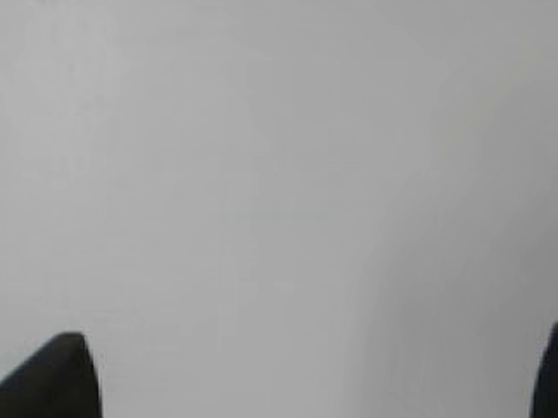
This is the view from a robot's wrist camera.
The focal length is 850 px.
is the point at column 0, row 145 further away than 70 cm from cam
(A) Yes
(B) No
(B) No
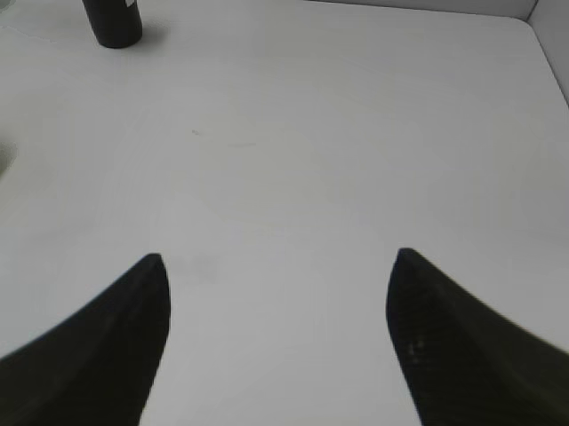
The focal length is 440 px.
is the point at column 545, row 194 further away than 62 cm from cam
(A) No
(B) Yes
(A) No
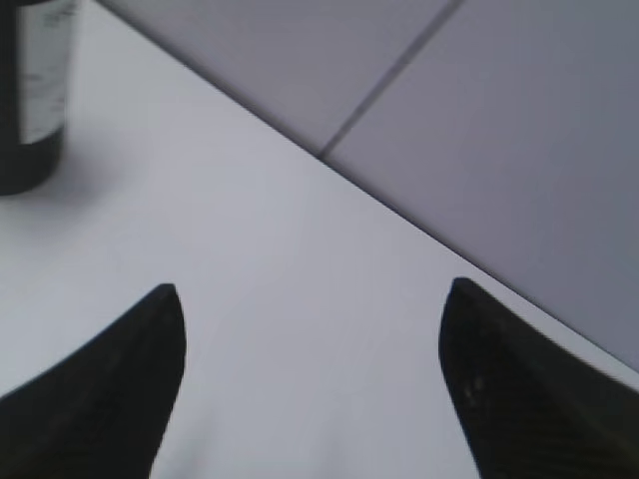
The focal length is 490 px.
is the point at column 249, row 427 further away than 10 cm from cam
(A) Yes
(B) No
(A) Yes
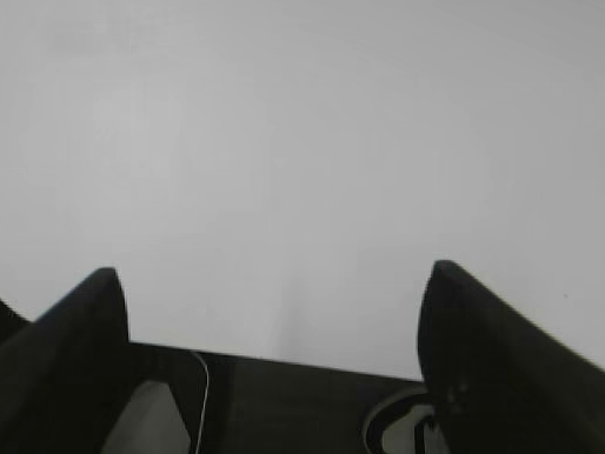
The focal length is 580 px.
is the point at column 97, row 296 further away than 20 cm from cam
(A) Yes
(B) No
(B) No
